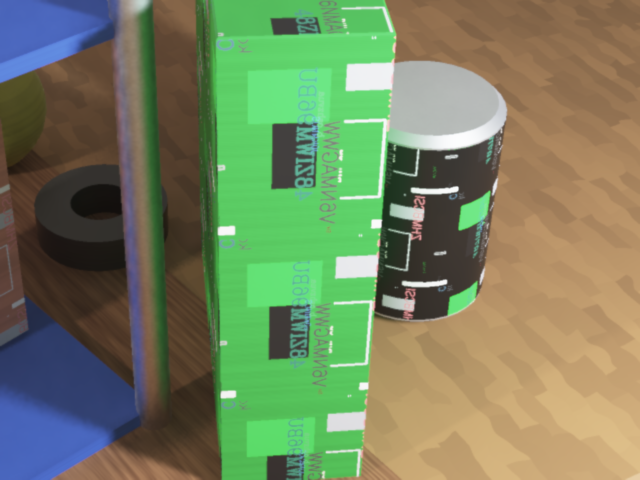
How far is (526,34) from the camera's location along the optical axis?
89.2 cm

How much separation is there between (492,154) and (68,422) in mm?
226

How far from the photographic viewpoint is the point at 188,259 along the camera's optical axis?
68.8 cm

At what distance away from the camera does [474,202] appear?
24.22 inches

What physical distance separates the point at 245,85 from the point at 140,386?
18.2 cm

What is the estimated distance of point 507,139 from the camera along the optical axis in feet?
2.588

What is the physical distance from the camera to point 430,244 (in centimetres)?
62.0

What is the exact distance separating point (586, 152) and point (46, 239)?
12.54 inches

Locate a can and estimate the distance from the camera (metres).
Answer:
(437, 190), 0.601 metres

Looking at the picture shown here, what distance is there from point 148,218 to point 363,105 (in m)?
0.110

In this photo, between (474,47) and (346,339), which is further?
(474,47)

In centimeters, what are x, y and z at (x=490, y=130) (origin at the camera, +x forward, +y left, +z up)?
(59.8, -7.7, 4.9)

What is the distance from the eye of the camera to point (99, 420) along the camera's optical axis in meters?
0.584

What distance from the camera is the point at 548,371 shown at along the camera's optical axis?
0.630 meters

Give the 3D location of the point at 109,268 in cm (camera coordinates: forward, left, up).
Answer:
(67.7, 10.8, -1.5)

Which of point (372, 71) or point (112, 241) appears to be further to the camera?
point (112, 241)

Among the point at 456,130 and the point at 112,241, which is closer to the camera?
the point at 456,130

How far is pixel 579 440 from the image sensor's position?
1.953 ft
